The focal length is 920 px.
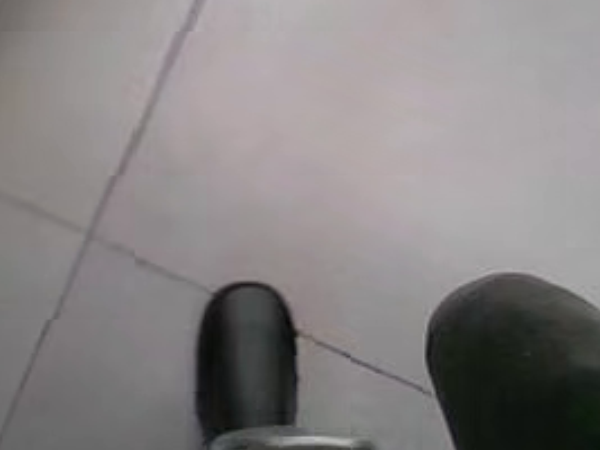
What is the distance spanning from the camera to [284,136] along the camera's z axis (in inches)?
25.54

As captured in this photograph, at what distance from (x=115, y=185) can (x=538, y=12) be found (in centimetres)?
31.1

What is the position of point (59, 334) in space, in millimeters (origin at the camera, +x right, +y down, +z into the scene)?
(-169, 77, 627)

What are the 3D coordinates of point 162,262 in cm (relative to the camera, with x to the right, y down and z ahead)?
(-9.6, 2.6, 63.7)

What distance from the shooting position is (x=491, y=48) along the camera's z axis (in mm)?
663

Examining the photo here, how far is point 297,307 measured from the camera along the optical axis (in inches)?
25.39

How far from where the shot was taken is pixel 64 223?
0.63 m

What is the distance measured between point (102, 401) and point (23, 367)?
0.06 meters

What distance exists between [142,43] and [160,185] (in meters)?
0.10

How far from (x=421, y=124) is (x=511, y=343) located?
57.0cm

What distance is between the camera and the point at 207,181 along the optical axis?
64.3cm

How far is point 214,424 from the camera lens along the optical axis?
0.60 m

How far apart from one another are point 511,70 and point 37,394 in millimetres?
397

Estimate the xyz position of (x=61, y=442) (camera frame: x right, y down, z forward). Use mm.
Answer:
(-168, 153, 624)

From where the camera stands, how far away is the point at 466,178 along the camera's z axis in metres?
0.66

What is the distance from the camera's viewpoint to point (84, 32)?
2.072 ft

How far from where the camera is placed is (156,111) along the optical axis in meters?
0.64

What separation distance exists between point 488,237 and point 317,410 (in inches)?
6.60
